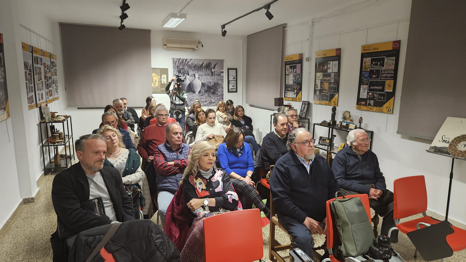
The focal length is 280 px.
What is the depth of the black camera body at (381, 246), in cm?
207.2
